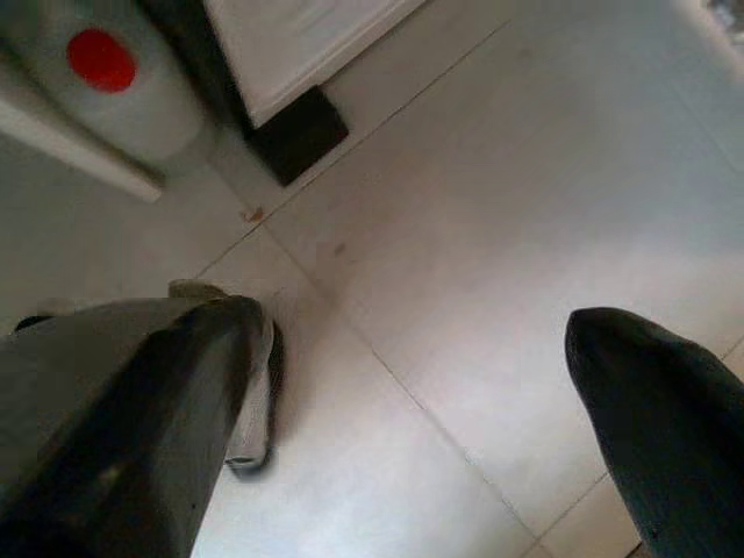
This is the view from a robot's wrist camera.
How wide should I open the fingers to get around the red cap? (in millimeters) Return JSON. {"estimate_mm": 38}
Compute the real length of the red cap. (in millimeters) Return JSON. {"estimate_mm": 54}
Let me know the depth of the red cap. (in millimeters) Return JSON. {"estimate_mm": 350}
